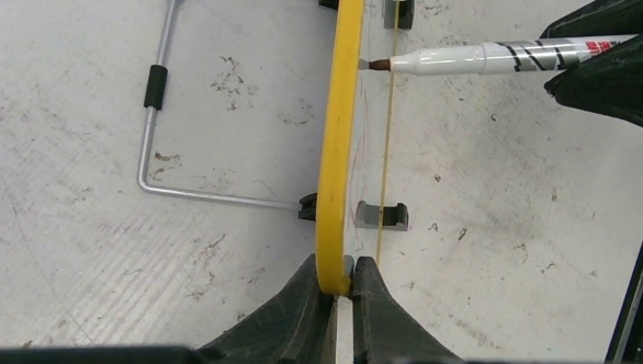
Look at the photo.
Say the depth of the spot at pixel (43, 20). 299 mm
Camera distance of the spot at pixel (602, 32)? 152 mm
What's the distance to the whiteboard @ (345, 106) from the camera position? 100 mm
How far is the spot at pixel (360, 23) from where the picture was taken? 106 mm
